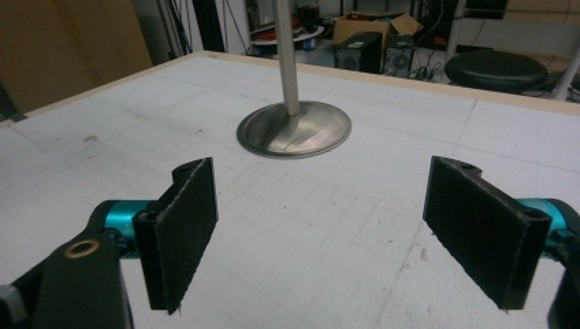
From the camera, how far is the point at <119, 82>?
61.1 cm or so.

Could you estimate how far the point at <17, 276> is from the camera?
The point at <17, 276> sits about 23.2 cm away.

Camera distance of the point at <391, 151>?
Depth: 32.7 cm.

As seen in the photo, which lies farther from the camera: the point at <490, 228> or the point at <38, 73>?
I'd go with the point at <38, 73>.

